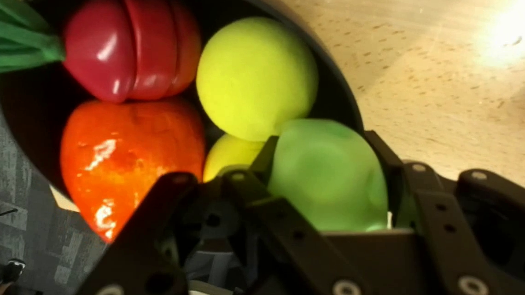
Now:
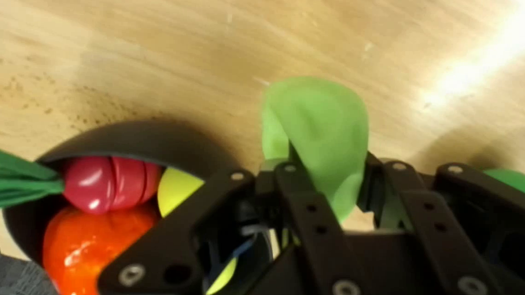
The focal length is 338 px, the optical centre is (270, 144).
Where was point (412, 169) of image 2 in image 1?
on the gripper
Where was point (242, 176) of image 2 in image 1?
on the gripper
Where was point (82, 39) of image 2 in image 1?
out of view
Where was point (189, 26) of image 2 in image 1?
out of view
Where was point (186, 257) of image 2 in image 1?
on the gripper
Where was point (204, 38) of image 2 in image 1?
out of view
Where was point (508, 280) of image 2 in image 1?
on the gripper
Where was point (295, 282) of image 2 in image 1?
on the gripper
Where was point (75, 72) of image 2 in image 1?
out of view
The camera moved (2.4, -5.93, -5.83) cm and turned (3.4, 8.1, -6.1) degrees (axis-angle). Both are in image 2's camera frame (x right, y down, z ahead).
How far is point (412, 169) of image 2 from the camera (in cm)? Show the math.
Match in image 1: it moves with the camera, so can't triangulate
Depth ≈ 12.4 cm
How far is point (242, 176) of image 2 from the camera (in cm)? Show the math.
Match in image 1: it moves with the camera, so can't triangulate
Depth ≈ 12.3 cm
